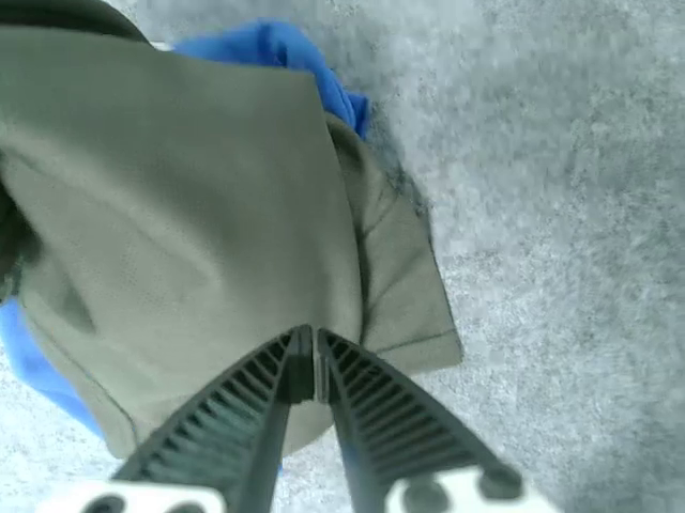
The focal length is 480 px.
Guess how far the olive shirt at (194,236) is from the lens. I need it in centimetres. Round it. approx. 14 centimetres
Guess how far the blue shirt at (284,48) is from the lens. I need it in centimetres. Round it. approx. 22 centimetres
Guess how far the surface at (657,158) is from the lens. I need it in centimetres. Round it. approx. 23 centimetres
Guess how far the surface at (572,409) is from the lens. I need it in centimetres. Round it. approx. 25 centimetres
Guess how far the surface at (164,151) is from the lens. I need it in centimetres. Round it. approx. 13 centimetres
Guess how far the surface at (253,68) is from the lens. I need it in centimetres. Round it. approx. 16 centimetres
